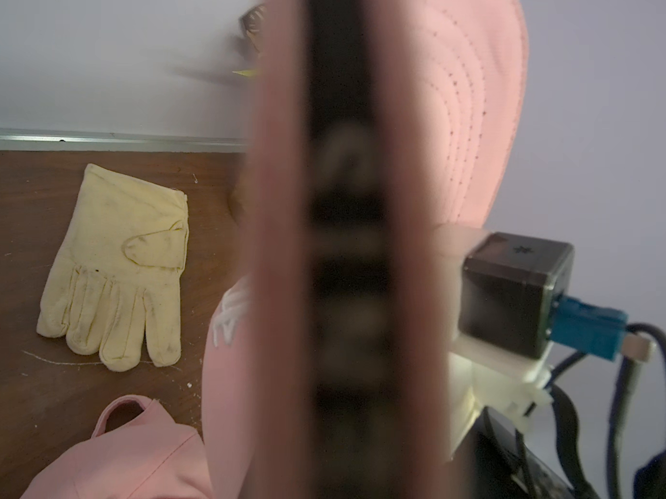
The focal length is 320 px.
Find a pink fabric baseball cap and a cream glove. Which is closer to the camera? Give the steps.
Pink fabric baseball cap: at (146, 459), depth ~ 22.0 cm
Cream glove: at (111, 295), depth ~ 34.2 cm
Compare the depths: 22.0 < 34.2
Closer to the camera: pink fabric baseball cap
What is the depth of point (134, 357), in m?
0.32
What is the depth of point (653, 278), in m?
0.43
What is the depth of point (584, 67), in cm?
44.0
